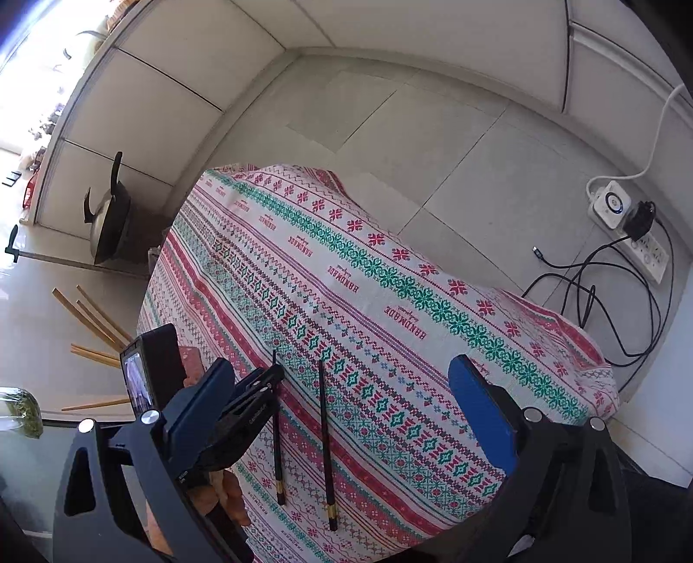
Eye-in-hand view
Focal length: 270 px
The camera sees the surface at [432, 285] at a depth of twenty centimetres.
Looking through the camera, the surface at [484, 313] is about eighteen centimetres away.
From the lens, the surface at [330, 235] is about twenty-six centimetres away.
From the viewpoint, the surface at [418, 82] is farther than the surface at [524, 93] by approximately twenty-one centimetres.
The camera is separated from the surface at [246, 208] by thirty-five centimetres.
The distance between the lens and the surface at [383, 405] is twenty-one centimetres.
